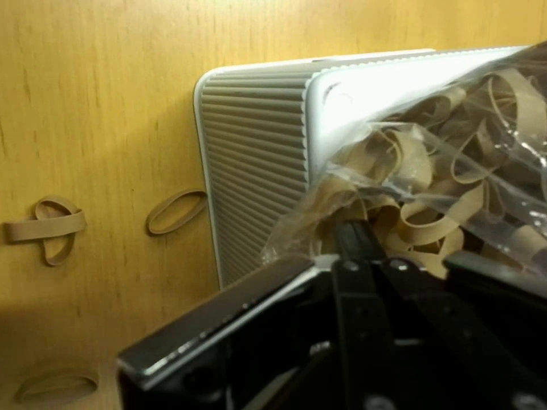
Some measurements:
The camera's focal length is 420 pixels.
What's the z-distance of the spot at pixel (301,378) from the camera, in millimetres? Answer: Approx. 89 millimetres.
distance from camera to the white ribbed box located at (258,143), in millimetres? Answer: Approx. 261 millimetres.
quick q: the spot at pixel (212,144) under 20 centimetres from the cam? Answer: No.
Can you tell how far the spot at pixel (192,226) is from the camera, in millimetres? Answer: Approx. 361 millimetres.
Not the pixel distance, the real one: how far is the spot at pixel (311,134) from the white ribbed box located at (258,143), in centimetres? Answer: Approx. 5.6 centimetres.
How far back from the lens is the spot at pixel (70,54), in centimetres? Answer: Approx. 29.4 centimetres.
